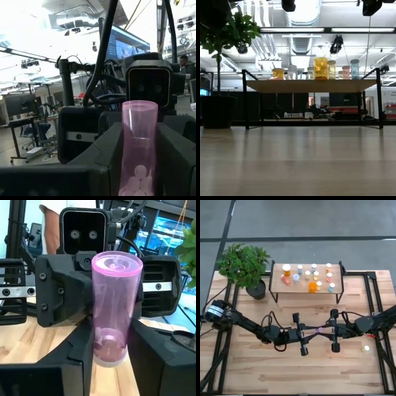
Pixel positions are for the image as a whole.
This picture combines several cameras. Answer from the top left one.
For this image, determine the depth of the spot at pixel (192,46).
a. 4.3 m b. 2.2 m
a. 4.3 m
Am I right that the spot at pixel (174,122) is closer to the camera than the pink tube @ (138,147), or not?
a. No b. Yes
a. No
So how far away from us is the spot at pixel (32,150) in this picture?
a. 4.2 m b. 2.0 m
a. 4.2 m
Is the spot at pixel (189,38) further back in the scene than the spot at pixel (117,52)?
a. No b. Yes
b. Yes
Relative to the camera, is the spot at pixel (184,25) nearer than the spot at pixel (132,48)?
a. Yes b. No
b. No
Taking depth into account, what's the distance between the pink tube @ (138,147) and the spot at pixel (189,38)?
a. 5.0 m b. 11.0 m c. 24.2 m
a. 5.0 m
What distance separates the spot at pixel (192,46) from the spot at pixel (32,150)?
a. 2.2 m b. 4.6 m
b. 4.6 m
